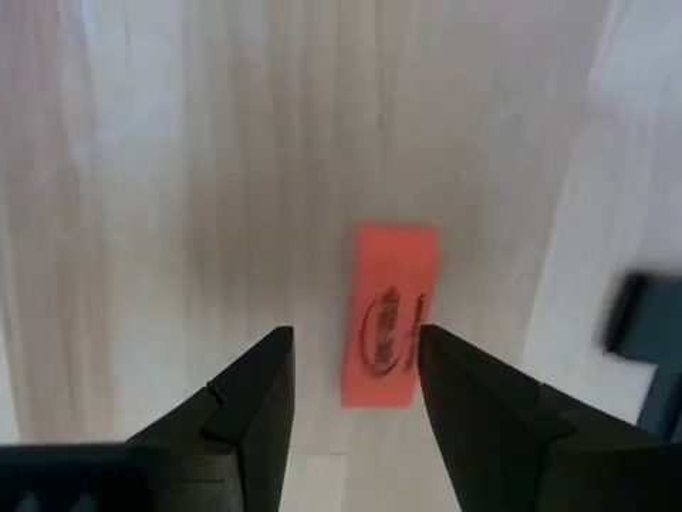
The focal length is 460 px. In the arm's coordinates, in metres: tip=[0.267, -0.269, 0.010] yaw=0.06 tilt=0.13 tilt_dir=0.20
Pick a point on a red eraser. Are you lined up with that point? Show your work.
Red eraser: pixel (390, 316)
Where the gripper would land: (341, 314)
Error right in the picture: about 0.014 m
Error up in the picture: about -0.002 m
Picture right, in the arm's axes = (cos(yaw), sin(yaw)) = (cos(0.06), sin(0.06)) = (0.998, 0.060)
Picture up, in the arm's axes = (-sin(yaw), cos(yaw)) = (-0.060, 0.998)
Move = error right * picture right + error up * picture up = 0.014 * (0.998, 0.060) + (-0.002) * (-0.060, 0.998) = (0.014, -0.001) m
Target = tip + move = (0.267, -0.269) + (0.014, -0.001) = (0.281, -0.270) m
Length of the move = sqrt(0.014^2 + (-0.001)^2) = 0.014 m
Lined up (within 0.02 m)? 0.014 < 0.02, so yes
